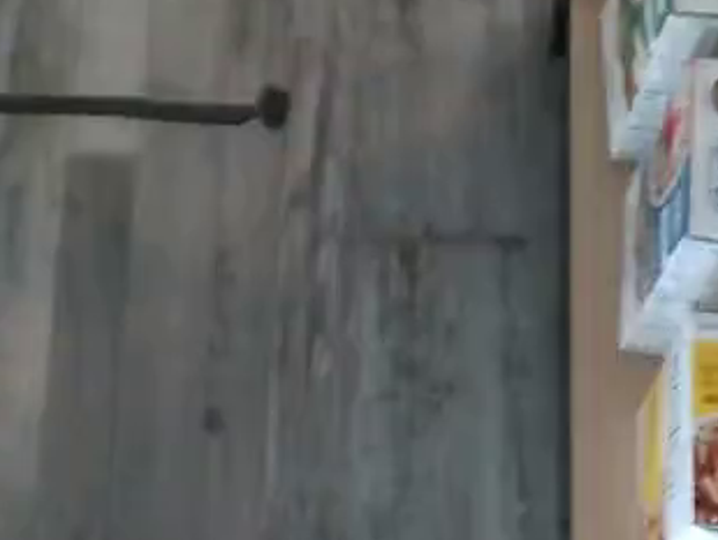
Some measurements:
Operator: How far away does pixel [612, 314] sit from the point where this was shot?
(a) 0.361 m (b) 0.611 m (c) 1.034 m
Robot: c
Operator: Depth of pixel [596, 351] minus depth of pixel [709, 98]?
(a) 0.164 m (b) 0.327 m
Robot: a
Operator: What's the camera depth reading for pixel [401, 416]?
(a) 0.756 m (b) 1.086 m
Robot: b
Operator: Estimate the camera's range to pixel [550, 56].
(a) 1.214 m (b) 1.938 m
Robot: a
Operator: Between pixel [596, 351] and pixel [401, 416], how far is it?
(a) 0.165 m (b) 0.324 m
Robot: a
